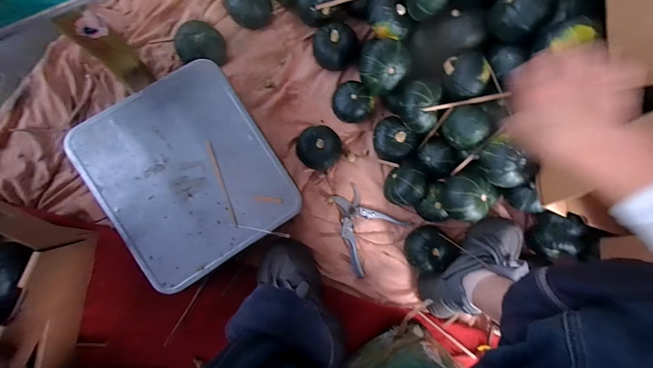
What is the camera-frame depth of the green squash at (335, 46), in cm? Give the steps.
Edges: (335, 21), (335, 71)
Real span parallel to the image plane ≈ 10.6 cm
Span in the image = 71 - 21 = 50 px
Focal length ≈ 290 px
Depth = focal length · real span / span in the image = 290 · 10.6 / 50 = 61.5 cm
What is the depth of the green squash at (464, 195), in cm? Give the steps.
Edges: (440, 198), (492, 198)
Real span parallel to the image plane ≈ 10.3 cm
Span in the image = 492 - 440 = 52 px
Depth = focal length · real span / span in the image = 290 · 10.3 / 52 = 57.4 cm
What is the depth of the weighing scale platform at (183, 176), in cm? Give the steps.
Edges: (132, 94), (235, 254)
Real span parallel to the image plane ≈ 34.4 cm
Span in the image = √((235 - 132)² + (254 - 94)²) = 190 px
Depth = focal length · real span / span in the image = 290 · 34.4 / 190 = 52.5 cm
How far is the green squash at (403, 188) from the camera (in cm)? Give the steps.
Edges: (383, 185), (427, 185)
Real span parallel to the image plane ≈ 9.4 cm
Span in the image = 427 - 383 = 44 px
Depth = focal length · real span / span in the image = 290 · 9.4 / 44 = 62.0 cm
